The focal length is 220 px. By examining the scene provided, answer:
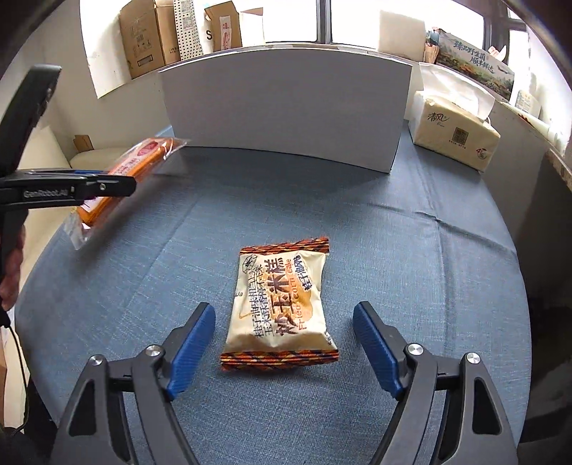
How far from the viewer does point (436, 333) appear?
10.7cm

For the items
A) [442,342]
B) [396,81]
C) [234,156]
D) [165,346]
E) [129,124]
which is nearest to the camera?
[165,346]

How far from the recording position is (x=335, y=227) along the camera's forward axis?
163mm

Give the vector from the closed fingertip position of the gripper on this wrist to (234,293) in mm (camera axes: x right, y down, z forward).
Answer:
(-31, -8, 5)

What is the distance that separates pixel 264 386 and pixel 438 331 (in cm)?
11.2

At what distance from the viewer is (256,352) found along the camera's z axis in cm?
9.6

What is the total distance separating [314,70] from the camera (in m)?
0.147

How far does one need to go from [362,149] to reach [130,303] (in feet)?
0.813

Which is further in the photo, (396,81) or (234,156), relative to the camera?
(234,156)

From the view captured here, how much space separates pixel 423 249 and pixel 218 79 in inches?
10.03

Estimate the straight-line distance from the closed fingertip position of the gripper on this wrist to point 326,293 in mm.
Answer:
28

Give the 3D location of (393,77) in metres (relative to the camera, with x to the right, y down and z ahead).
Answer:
(0.095, -0.145, 0.126)

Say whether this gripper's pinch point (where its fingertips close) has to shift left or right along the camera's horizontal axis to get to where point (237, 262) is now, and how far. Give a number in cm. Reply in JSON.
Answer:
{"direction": "left", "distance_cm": 3.2}

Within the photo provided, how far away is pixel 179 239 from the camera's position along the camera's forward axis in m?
0.163

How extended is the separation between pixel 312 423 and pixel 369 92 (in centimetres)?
24.4

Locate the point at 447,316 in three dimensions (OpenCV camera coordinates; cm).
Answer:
(11.1, 4.6, 11.2)

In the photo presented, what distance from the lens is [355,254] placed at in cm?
14.7

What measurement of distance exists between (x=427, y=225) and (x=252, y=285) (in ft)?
0.502

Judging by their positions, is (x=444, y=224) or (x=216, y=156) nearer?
(x=444, y=224)

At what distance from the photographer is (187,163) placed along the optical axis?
0.236 meters

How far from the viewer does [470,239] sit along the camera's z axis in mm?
148

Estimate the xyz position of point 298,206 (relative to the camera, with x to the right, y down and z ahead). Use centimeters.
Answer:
(1.4, -3.3, 17.8)

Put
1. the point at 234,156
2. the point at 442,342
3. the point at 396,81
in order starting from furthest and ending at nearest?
the point at 234,156 → the point at 396,81 → the point at 442,342

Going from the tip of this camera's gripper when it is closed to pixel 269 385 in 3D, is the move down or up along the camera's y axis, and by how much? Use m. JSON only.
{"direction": "down", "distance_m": 0.036}

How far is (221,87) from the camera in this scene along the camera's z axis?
185 millimetres
